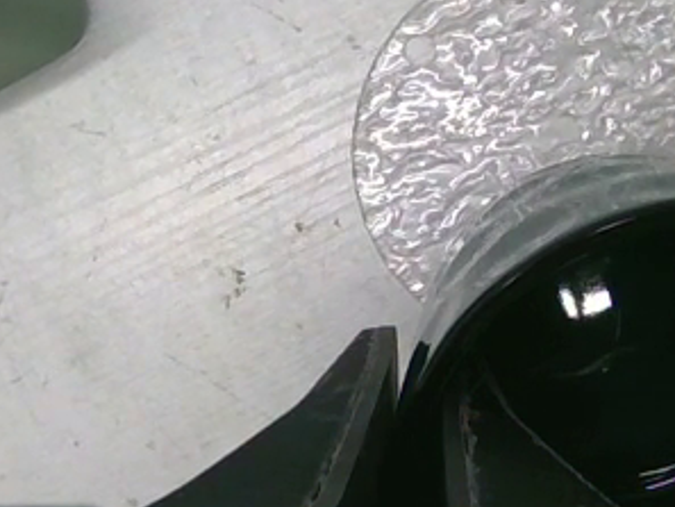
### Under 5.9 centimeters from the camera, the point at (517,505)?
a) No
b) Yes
a) No

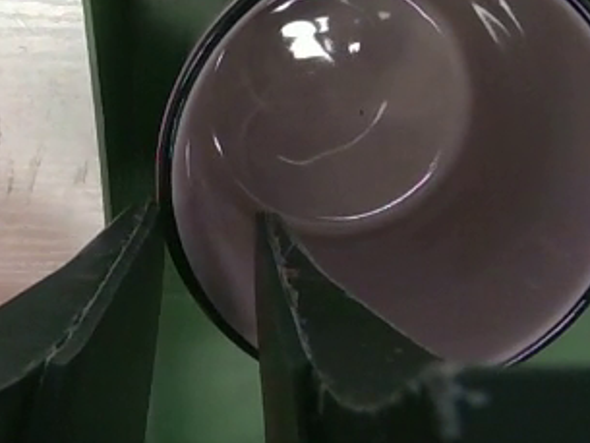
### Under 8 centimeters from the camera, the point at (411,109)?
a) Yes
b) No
b) No

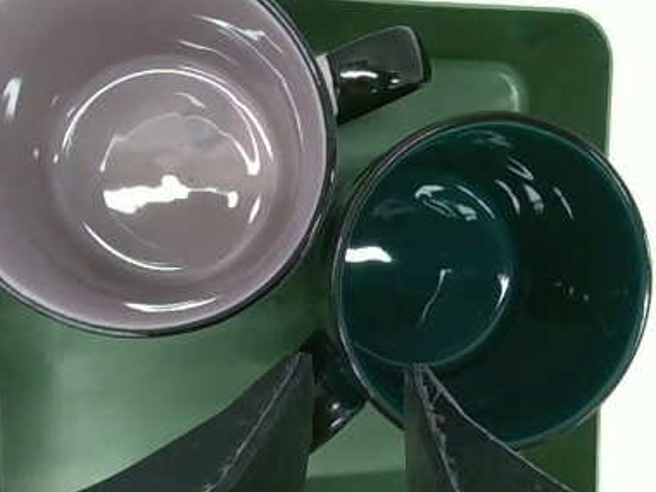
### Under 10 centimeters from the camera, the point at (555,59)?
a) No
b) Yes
a) No

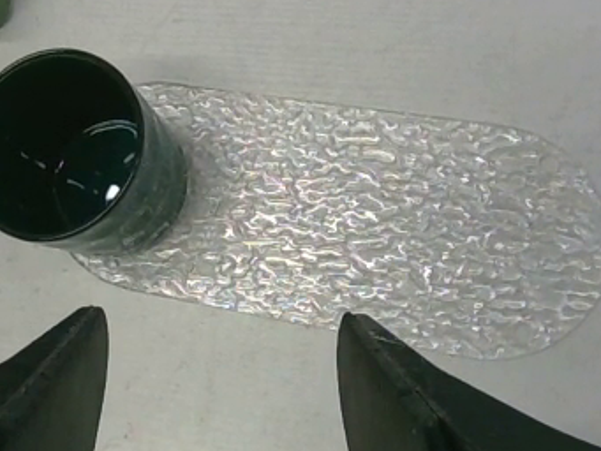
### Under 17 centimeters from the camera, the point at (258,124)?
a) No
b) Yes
a) No

